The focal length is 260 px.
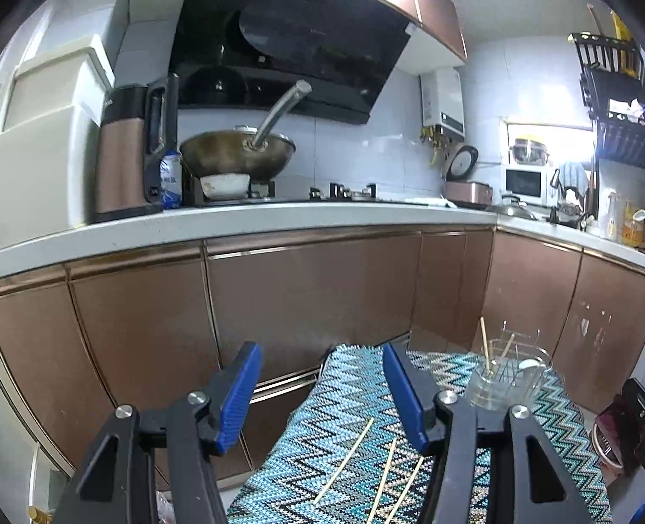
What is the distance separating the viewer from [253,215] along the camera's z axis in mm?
431

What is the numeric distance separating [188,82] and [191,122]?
171mm

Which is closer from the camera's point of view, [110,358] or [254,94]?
[110,358]

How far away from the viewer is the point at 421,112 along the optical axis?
136.2 centimetres

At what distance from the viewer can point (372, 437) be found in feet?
1.136

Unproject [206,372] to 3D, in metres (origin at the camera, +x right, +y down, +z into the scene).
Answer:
(-0.227, 0.211, 0.441)

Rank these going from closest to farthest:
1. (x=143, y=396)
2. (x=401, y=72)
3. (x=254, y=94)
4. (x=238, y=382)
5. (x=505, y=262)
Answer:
(x=238, y=382), (x=143, y=396), (x=254, y=94), (x=505, y=262), (x=401, y=72)

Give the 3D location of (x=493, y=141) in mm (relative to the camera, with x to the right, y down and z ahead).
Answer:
(1146, -835, 1356)

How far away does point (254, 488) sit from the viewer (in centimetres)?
24.7

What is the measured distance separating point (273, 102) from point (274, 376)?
927mm

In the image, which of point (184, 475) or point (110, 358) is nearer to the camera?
point (184, 475)

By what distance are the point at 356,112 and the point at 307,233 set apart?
2.812 ft

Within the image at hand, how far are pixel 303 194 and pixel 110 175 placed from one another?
2.724 ft

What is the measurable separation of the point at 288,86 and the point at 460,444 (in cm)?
106.2

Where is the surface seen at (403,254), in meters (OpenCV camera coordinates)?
(0.212, -0.020, 0.670)

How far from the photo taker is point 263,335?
49.7 cm

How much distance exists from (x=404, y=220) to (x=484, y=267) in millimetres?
649

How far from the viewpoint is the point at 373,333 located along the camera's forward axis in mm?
678

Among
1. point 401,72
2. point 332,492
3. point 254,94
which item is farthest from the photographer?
point 401,72

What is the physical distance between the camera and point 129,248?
0.327 metres

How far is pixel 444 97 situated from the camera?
1.255 meters

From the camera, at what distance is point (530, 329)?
871 mm
